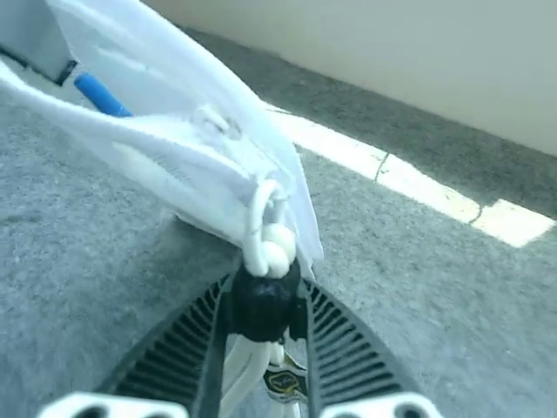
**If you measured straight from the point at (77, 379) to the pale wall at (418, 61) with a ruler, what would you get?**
around 16.5 inches

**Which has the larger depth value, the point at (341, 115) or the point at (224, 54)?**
the point at (224, 54)

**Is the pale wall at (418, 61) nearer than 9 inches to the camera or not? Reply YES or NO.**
NO

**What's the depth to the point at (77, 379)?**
around 9.0 inches

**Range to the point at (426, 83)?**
around 17.2 inches

